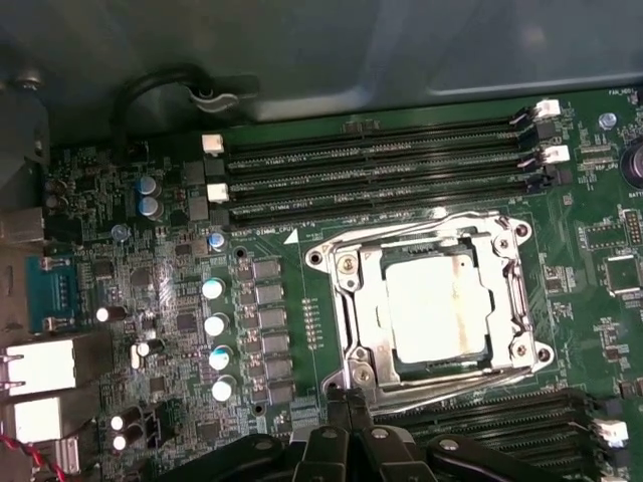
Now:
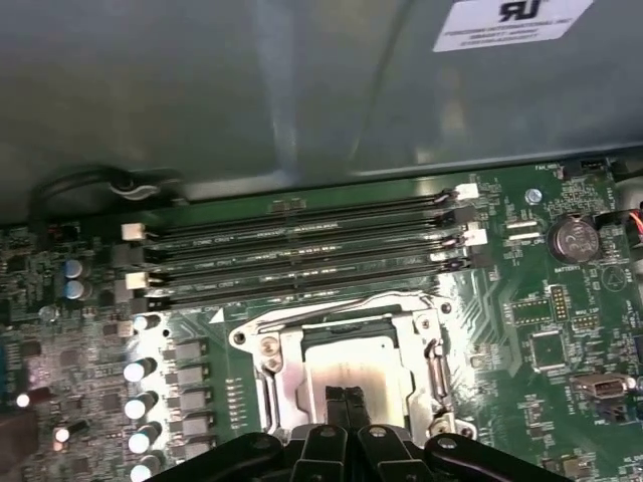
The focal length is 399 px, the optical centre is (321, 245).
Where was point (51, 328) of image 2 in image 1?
[123, 248]
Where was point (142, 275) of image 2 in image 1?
[222, 186]
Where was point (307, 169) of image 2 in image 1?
[389, 81]
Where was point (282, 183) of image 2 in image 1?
[356, 103]
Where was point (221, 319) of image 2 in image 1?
[296, 240]
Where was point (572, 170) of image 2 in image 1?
out of view
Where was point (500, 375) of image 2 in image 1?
[576, 298]
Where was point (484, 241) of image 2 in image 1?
[567, 157]
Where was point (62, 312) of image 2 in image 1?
[134, 232]
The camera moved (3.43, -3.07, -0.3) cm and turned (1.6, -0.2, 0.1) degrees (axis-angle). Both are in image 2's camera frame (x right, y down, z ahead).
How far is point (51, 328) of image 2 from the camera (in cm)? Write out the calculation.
In image 1: (123, 248)
Lens distortion: small
Corrected for the turn = (123, 248) rotated by (-1.6, 0.2, -0.1) degrees = (125, 259)
Shift in x = 125 − 51 = 74 px
Pixels from centre = 125 − 321 = -196 px
Depth = (focal length × move right − pixels from centre × move ahead) ÷ shift = (399 × 3.43 − (-196) × (-0.3)) ÷ 74 = (1368.57 − 58.8) ÷ 74 = 1309.77 ÷ 74 = 17.7 cm
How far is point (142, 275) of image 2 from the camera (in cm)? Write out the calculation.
In image 1: (222, 186)
Lens distortion: small
Corrected for the turn = (222, 186) rotated by (-1.6, 0.2, -0.1) degrees = (224, 198)
Shift in x = 224 − 142 = 82 px
Pixels from centre = 224 − 321 = -97 px
Depth = (focal length × move right − pixels from centre × move ahead) ÷ shift = (399 × 3.43 − (-97) × (-0.3)) ÷ 82 = (1368.57 − 29.1) ÷ 82 = 1339.47 ÷ 82 = 16.3 cm
